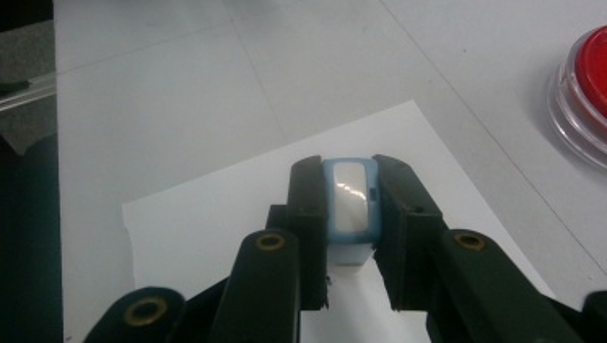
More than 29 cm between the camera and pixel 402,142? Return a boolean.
False
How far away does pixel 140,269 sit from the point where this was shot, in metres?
About 0.147 m.
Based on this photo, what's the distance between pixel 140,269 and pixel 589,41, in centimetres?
About 22.2 cm.
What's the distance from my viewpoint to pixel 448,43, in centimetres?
I'd estimate 19.8 cm.
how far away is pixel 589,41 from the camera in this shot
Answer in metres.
0.155 m.
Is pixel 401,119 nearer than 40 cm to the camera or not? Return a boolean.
True
